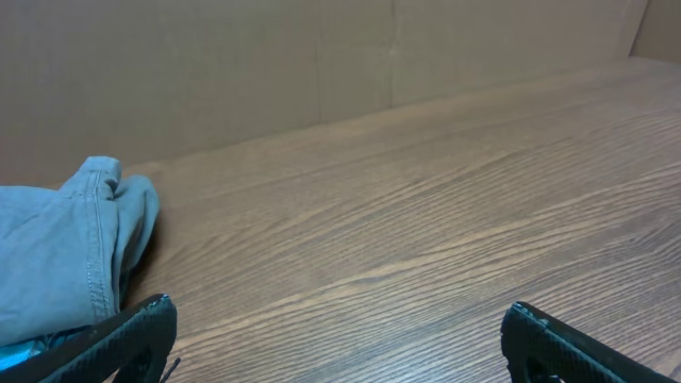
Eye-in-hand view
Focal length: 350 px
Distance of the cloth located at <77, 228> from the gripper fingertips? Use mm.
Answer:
281 mm
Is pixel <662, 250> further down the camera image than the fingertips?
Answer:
no
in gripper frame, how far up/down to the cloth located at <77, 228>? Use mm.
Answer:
down by 76 mm
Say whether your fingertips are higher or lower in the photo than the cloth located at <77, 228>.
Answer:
lower
